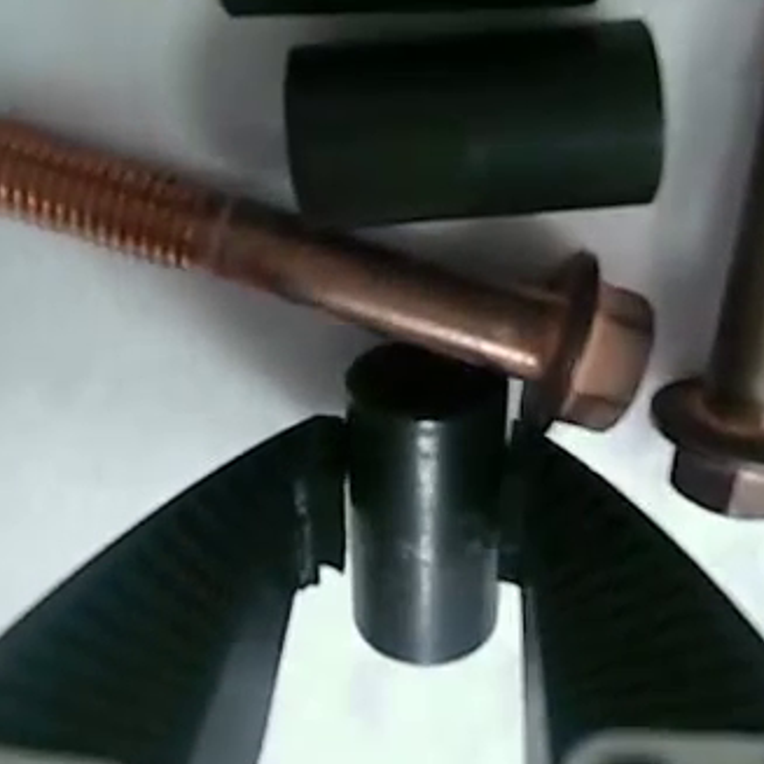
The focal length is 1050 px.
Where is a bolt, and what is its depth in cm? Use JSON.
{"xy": [571, 335], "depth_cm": 10.6}
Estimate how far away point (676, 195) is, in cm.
11.4
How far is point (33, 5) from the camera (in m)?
0.107
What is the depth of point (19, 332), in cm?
12.4
